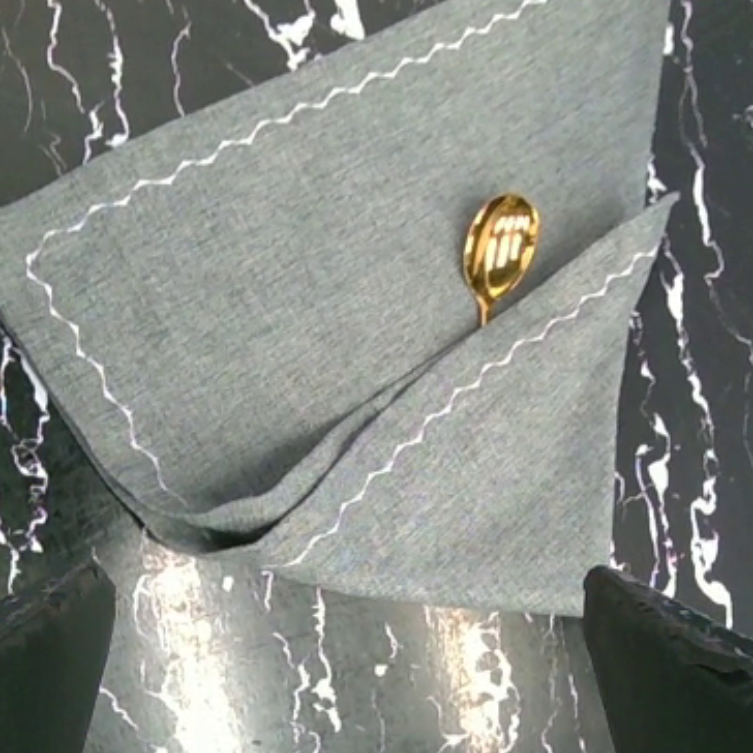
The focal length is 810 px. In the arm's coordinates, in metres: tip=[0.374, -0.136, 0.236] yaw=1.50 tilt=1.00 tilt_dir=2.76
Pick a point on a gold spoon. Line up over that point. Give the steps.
Gold spoon: at (495, 261)
Going straight down, the gripper lands at: (134, 550)
Offset right in the image ≈ 0.173 m
Offset up in the image ≈ 0.150 m
Image right, in the arm's axes = (cos(yaw), sin(yaw)) = (cos(1.50), sin(1.50)) = (0.071, 0.997)
Image up, in the arm's axes = (-sin(yaw), cos(yaw)) = (-0.997, 0.071)
Move = offset right * image right + offset up * image up = 0.173 * (0.071, 0.997) + 0.150 * (-0.997, 0.071) = (-0.137, 0.183) m
Target = tip + move = (0.374, -0.136) + (-0.137, 0.183) = (0.237, 0.047) m
Distance to move = sqrt((-0.137)^2 + 0.183^2) = 0.229 m
Lined up before the move (within 0.02 m)? 0.229 >= 0.02, so no
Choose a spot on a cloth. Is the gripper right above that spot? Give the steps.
Cloth: at (238, 303)
Going straight down, the gripper lands at: (134, 550)
Offset right in the image ≈ 0.042 m
Offset up in the image ≈ 0.113 m
Image right, in the arm's axes = (cos(yaw), sin(yaw)) = (cos(1.50), sin(1.50)) = (0.071, 0.997)
Image up, in the arm's axes = (-sin(yaw), cos(yaw)) = (-0.997, 0.071)
Move = offset right * image right + offset up * image up = 0.042 * (0.071, 0.997) + 0.113 * (-0.997, 0.071) = (-0.110, 0.050) m
Target = tip + move = (0.374, -0.136) + (-0.110, 0.050) = (0.264, -0.086) m
Distance to move = sqrt((-0.110)^2 + 0.050^2) = 0.121 m
Lined up (within 0.02 m)? 0.121 >= 0.02, so no
